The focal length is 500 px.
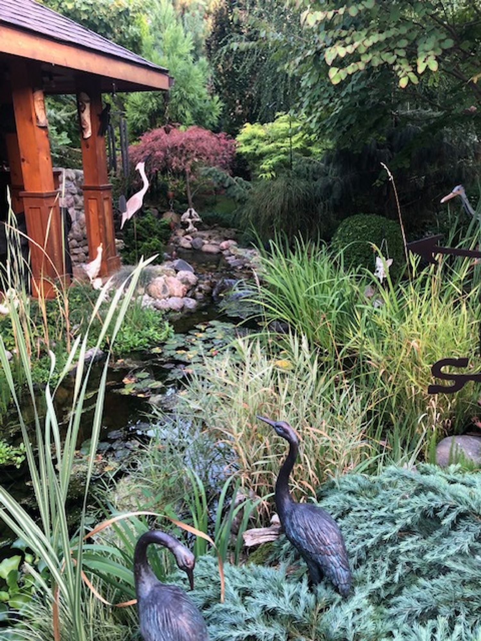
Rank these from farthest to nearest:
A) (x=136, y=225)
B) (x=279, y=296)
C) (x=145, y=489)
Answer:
(x=136, y=225), (x=279, y=296), (x=145, y=489)

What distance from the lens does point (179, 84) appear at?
32.2 feet

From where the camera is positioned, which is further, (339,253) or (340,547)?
(339,253)

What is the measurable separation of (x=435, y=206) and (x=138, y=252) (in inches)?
149

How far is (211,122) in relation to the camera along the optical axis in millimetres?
10562

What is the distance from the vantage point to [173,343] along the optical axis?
4141 millimetres

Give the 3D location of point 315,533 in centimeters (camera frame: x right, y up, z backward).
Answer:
(17, -50, -116)

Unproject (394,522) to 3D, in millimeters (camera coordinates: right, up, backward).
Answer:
(388, -508, -1250)

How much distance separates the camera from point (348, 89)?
387cm

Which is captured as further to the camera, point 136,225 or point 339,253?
point 136,225

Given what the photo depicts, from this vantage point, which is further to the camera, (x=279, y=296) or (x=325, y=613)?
(x=279, y=296)

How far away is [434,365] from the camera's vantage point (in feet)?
5.24

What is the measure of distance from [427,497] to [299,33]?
576cm

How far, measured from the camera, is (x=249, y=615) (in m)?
1.08

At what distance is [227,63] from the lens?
1083 cm

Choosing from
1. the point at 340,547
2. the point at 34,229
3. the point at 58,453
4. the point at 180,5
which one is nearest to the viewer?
the point at 58,453

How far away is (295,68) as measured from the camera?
4184 mm

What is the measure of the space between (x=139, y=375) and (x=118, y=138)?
7847 mm

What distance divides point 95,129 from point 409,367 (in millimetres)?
4395

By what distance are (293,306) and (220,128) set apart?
947 cm

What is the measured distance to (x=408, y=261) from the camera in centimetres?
249

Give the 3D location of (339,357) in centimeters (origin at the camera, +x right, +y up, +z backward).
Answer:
(44, -17, -222)

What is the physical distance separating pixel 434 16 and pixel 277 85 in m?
3.98
